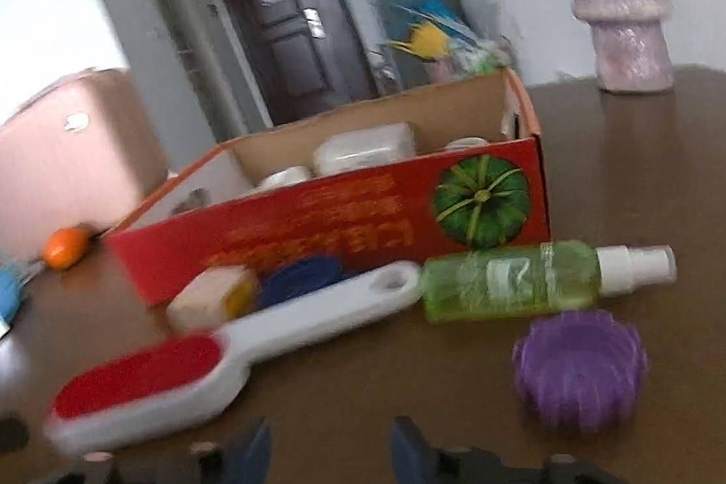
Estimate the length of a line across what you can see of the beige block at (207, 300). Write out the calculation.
Actual span ≈ 6.4 cm
Edge pixels: (169, 320), (255, 276)
Apparent span = √((255 − 169)² + (320 − 276)²) = 97 px
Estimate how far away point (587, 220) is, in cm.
27.9
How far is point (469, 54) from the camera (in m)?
1.769
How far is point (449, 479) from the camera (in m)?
0.091
